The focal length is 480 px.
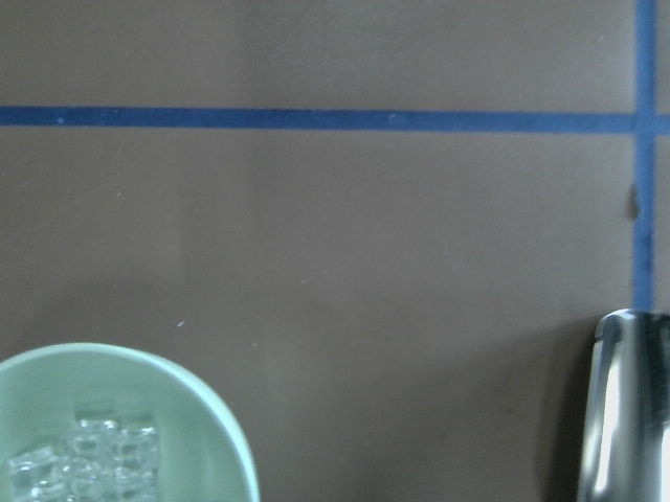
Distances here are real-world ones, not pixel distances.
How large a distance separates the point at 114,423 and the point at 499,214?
209mm

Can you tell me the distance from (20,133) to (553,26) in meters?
0.271

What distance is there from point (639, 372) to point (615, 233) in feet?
0.216

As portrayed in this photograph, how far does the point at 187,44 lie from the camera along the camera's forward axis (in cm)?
24.3

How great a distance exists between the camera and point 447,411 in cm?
23.2

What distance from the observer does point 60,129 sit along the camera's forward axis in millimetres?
242

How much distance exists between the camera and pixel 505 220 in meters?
0.236

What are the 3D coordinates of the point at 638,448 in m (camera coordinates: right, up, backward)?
(0.128, -0.084, -0.204)

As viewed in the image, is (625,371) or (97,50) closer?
(625,371)

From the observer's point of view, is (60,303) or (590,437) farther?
(60,303)

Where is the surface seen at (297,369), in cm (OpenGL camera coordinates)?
(-1.9, -5.8, -23.4)

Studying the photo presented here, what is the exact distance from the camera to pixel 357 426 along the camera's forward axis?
232mm

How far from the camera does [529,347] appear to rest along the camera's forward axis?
232mm

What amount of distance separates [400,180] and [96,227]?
152 millimetres

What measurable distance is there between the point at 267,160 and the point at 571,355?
17.4 cm

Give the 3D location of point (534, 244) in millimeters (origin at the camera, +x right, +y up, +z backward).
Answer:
(96, 3, -235)

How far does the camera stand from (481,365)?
0.762 ft

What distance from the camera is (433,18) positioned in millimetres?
241

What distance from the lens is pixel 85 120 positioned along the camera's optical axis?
0.242m

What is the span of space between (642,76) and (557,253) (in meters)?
0.097

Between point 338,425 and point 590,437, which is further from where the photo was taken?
point 338,425
